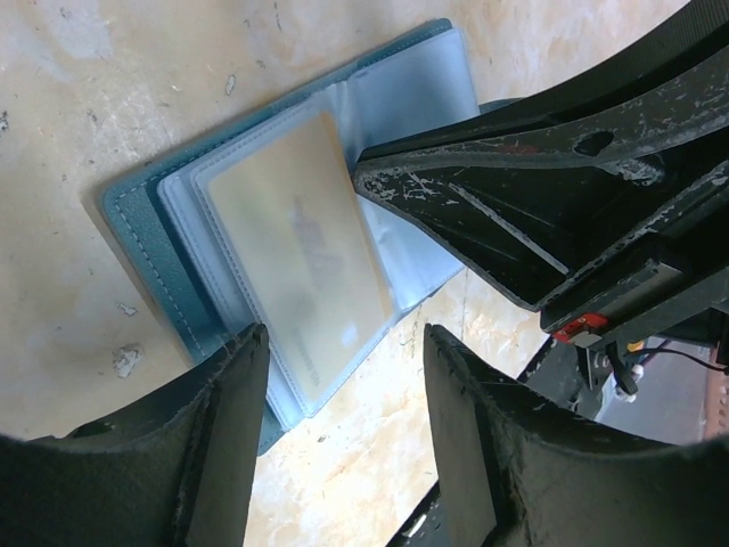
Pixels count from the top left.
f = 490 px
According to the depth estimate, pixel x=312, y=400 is 7.1in from the camera.
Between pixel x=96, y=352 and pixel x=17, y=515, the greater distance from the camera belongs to pixel x=96, y=352.
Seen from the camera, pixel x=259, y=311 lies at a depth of 6.2in.
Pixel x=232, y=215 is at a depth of 5.7in.
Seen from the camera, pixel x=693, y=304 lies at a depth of 5.4in.
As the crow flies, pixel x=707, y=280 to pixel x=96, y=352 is 6.3in.
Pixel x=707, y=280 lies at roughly 5.1in from the camera.
